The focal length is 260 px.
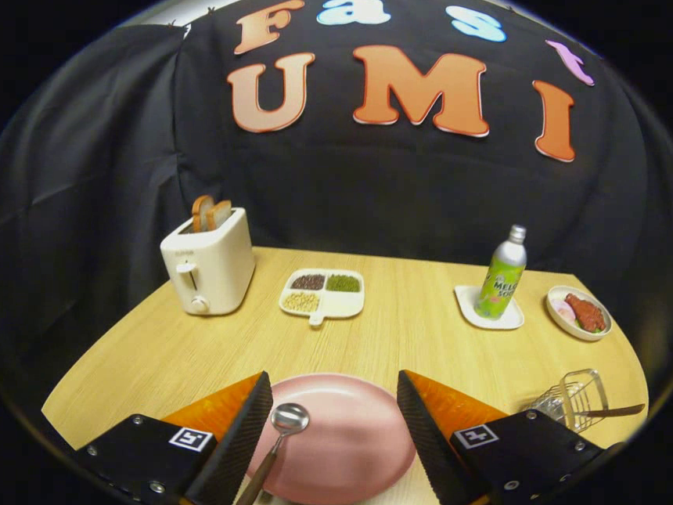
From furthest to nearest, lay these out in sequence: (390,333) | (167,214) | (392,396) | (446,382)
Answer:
1. (167,214)
2. (390,333)
3. (446,382)
4. (392,396)

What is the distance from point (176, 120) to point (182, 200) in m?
0.340

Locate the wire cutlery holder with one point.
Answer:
(575, 398)

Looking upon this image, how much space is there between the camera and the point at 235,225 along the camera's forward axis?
454 mm

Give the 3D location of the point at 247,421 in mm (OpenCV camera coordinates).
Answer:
(-40, 85, 85)

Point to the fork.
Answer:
(610, 412)

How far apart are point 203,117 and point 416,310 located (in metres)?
0.911

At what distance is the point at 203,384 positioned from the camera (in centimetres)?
28.2

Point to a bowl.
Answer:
(577, 312)

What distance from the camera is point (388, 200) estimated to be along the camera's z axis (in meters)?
0.696

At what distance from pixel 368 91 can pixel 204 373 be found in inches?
30.85

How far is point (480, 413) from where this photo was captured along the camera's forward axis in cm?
7.6

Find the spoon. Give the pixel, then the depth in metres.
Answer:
[275, 449], 0.193 metres

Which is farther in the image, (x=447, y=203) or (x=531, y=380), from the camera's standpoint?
(x=447, y=203)

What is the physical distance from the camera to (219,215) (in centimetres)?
44.2

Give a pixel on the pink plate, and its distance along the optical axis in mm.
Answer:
(348, 449), 200 mm

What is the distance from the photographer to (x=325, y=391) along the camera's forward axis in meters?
0.282

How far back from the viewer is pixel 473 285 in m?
0.542

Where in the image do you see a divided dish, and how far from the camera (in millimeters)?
[323, 294], 495 millimeters

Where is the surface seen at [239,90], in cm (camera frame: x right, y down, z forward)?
(-30.1, -59.5, 60.8)

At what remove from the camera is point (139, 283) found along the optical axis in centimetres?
73.0

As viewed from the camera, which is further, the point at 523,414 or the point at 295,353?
the point at 295,353

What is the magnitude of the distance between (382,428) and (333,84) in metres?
0.831
